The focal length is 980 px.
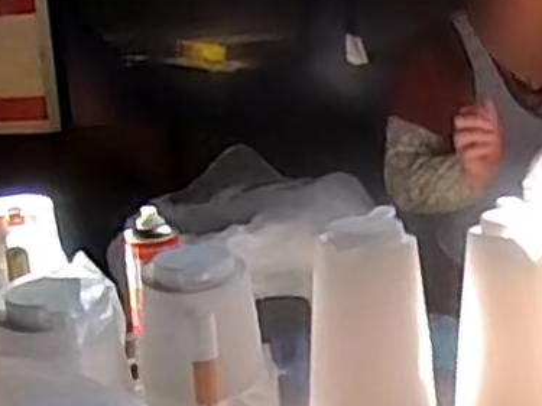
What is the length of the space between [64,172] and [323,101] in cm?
79.4

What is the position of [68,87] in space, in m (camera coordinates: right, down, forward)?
(-0.481, -0.274, 2.321)

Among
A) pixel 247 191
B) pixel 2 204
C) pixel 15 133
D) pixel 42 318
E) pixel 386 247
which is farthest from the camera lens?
pixel 15 133

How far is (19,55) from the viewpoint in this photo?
7.488 feet

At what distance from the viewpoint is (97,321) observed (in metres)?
0.754

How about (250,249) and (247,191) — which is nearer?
(250,249)

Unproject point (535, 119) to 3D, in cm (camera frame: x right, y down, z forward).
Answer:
(42.5, -13.5, 160.8)

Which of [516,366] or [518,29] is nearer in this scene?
[516,366]

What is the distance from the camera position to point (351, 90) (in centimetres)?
274.5

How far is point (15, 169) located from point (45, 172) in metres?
0.074

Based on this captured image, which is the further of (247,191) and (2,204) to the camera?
(247,191)

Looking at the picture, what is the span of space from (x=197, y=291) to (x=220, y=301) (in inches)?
0.97

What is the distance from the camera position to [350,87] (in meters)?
2.750

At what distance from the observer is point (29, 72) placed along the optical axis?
2.283 meters

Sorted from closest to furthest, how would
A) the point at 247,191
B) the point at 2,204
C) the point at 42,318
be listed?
the point at 42,318 < the point at 2,204 < the point at 247,191

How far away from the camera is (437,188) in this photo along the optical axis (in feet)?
5.156

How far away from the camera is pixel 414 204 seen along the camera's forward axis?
161.7cm

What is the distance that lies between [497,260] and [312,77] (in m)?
1.882

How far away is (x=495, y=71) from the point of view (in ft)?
5.283

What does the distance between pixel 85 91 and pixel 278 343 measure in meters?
1.243

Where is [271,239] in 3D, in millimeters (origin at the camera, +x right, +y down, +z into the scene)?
(0, 51, 1389)

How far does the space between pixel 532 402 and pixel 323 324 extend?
20.8 cm

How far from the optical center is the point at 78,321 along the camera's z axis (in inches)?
29.05
